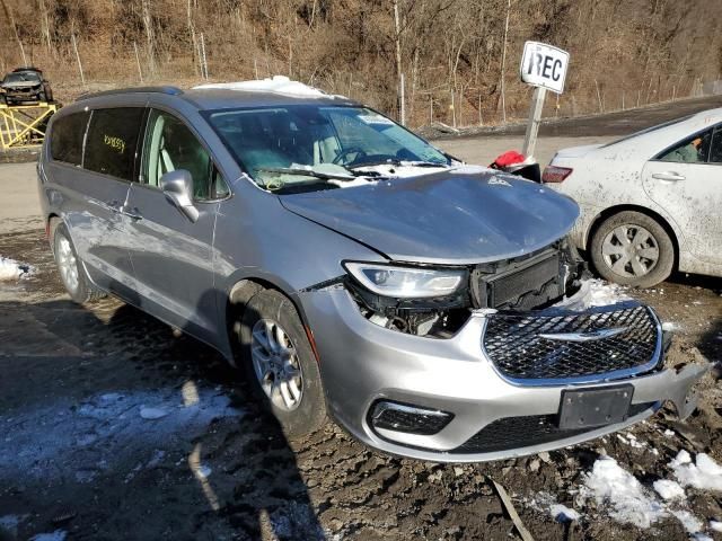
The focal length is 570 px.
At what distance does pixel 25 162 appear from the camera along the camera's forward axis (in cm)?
1638

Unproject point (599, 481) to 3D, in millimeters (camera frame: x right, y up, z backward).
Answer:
(1102, -977, -2613)

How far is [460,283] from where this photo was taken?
8.00ft

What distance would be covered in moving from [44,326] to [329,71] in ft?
96.1

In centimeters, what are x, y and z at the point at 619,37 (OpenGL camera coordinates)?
(1974, 1776, -4312)

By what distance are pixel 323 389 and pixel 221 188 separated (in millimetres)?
1252

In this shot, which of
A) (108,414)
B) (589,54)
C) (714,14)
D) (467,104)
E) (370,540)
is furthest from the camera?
(714,14)

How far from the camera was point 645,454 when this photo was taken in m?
2.81

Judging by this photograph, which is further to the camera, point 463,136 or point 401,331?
point 463,136

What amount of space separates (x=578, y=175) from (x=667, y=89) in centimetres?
4763

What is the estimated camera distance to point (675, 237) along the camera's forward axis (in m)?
4.64

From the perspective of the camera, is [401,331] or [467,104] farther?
[467,104]

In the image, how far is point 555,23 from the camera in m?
39.8

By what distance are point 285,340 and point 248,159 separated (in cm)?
105

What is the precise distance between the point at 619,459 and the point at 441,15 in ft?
103

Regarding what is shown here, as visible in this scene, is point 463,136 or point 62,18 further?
point 62,18

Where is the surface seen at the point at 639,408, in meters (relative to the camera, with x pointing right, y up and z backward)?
(1.25, -0.62, -2.55)

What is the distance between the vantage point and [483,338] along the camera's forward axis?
2.29m

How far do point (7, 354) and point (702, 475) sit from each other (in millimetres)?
4421

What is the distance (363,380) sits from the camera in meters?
2.36

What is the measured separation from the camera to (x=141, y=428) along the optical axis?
3.11 metres

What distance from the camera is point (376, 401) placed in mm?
2377

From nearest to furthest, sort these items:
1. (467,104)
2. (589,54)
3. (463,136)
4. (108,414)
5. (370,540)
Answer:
(370,540) → (108,414) → (463,136) → (467,104) → (589,54)
